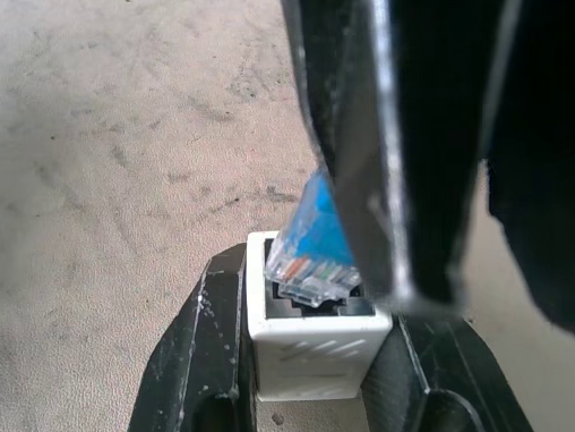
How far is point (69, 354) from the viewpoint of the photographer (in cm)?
8.6

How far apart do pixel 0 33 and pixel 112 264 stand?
0.322 ft

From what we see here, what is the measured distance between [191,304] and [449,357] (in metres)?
0.04

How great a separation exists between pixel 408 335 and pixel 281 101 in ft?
0.29

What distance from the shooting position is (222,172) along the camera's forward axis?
0.12 m

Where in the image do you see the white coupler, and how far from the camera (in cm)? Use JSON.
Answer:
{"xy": [312, 350], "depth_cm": 7.4}

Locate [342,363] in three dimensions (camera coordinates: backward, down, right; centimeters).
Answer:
(-7.8, 2.6, 1.0)

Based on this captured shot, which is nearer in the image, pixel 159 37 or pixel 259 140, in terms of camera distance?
pixel 259 140

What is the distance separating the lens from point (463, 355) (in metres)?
0.06

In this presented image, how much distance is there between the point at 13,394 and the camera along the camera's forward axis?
81 mm

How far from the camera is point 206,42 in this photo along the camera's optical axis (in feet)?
0.48

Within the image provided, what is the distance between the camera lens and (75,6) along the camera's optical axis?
0.15 metres

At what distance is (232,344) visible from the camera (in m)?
0.06

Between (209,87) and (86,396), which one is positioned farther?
(209,87)

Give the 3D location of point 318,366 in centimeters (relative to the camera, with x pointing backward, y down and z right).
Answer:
(-7.9, 2.7, 0.5)

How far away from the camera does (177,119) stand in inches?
4.99

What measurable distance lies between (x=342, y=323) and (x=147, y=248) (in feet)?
0.17

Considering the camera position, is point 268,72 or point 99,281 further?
point 268,72
